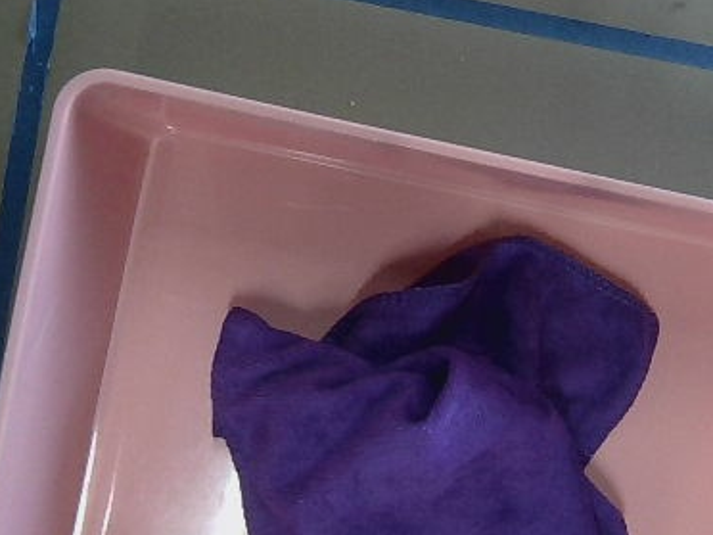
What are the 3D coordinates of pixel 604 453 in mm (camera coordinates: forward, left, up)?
(388, -109, -82)

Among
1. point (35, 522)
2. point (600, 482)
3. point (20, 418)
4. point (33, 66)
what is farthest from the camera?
point (600, 482)

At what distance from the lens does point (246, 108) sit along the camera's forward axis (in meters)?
0.269

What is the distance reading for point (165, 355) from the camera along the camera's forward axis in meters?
0.375

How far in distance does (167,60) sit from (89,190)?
0.086 meters

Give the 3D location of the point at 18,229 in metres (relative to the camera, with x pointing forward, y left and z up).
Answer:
(0.372, 0.138, 0.016)

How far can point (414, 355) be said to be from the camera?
1.125 ft

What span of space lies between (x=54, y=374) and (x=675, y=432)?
0.258 metres

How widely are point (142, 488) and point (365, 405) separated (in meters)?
0.110

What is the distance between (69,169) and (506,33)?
0.630 ft

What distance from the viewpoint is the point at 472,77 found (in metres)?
0.374

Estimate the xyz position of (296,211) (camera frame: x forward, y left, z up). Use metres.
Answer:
(0.372, 0.025, 0.023)

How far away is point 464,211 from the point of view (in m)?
0.375

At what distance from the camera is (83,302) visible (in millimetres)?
327

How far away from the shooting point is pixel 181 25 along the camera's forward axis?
0.366m

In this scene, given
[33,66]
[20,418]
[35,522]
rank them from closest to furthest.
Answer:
[20,418], [35,522], [33,66]

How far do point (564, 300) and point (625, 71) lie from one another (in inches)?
4.07

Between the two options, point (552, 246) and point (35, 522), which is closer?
point (35, 522)

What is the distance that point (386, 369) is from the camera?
1.124ft

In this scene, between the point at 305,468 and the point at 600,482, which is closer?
the point at 305,468

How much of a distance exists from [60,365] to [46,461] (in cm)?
3.7

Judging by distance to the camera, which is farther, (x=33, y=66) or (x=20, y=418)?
(x=33, y=66)

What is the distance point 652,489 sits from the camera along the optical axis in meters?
0.391
